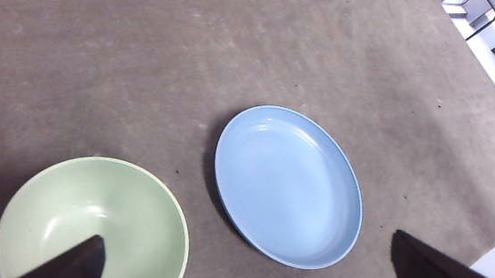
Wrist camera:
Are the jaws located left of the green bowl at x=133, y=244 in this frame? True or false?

False.

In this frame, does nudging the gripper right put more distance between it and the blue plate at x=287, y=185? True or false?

False.

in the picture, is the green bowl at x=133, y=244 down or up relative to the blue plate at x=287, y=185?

down

